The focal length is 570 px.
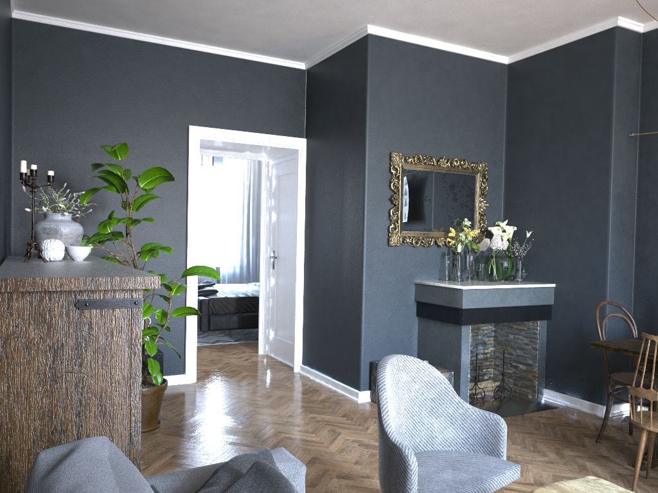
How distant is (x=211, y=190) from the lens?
976 centimetres

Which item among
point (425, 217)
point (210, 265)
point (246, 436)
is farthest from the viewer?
point (210, 265)

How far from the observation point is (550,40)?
475 cm

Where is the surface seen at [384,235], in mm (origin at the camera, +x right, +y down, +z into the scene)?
(455, -167, 4663)

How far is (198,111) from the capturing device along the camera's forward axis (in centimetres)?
505

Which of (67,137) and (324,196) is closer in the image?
(67,137)

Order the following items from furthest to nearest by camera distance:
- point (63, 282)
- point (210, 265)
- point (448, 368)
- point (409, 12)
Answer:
point (210, 265) > point (448, 368) > point (409, 12) > point (63, 282)

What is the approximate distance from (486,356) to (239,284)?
4355mm

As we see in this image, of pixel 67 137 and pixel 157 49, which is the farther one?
pixel 157 49

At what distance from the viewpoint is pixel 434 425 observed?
244 cm

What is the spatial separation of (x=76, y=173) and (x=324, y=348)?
256 cm

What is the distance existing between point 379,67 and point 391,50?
186 millimetres

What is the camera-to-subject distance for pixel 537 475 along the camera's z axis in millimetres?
3193

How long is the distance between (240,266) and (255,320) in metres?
2.98

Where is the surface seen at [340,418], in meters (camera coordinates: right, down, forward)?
(0.08, 1.19, 4.15)

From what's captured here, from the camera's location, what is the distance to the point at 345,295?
483 cm

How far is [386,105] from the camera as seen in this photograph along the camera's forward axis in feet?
15.2

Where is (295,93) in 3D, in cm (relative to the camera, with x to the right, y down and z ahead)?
(-32, -156, 549)

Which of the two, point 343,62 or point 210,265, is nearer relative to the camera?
point 343,62

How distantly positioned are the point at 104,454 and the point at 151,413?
8.43ft

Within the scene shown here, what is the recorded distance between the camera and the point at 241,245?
10023 mm

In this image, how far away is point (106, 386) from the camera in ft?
5.68

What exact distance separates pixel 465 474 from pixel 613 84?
11.2 feet
